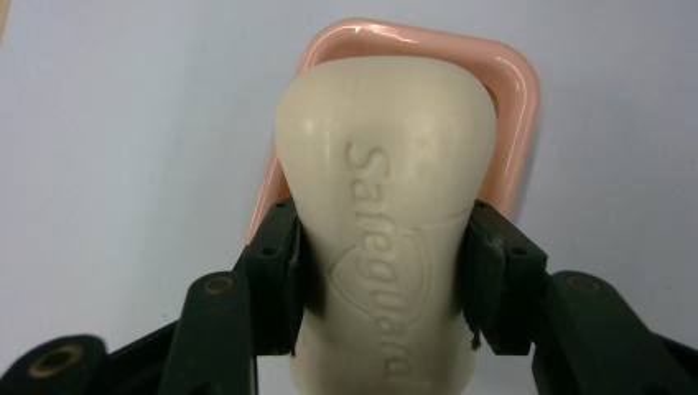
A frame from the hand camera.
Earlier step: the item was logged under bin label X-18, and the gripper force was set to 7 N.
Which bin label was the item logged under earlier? X-18
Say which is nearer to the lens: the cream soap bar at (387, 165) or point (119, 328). The cream soap bar at (387, 165)
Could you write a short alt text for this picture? A black gripper holds a cream Safeguard soap bar above a pink dish on a pale surface.
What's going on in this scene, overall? A dark two-fingered gripper is closed around the narrow middle of a cream bar of soap with lettering pressed into it. Behind the soap is a glossy pink dish, and everything sits over a plain, pale surface.
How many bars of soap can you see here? Just one
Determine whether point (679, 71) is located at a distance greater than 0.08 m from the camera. Yes
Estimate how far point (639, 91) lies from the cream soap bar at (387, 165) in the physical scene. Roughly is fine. Approximately 0.13 m
